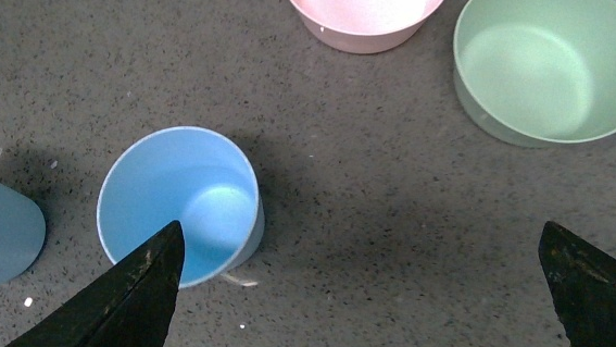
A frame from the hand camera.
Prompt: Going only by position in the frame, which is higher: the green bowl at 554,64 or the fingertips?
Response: the green bowl at 554,64

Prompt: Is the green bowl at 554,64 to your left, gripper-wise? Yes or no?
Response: no

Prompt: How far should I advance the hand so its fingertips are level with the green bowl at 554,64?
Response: 212 mm

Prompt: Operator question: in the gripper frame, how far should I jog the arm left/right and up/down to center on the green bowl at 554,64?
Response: right: 158 mm and down: 39 mm

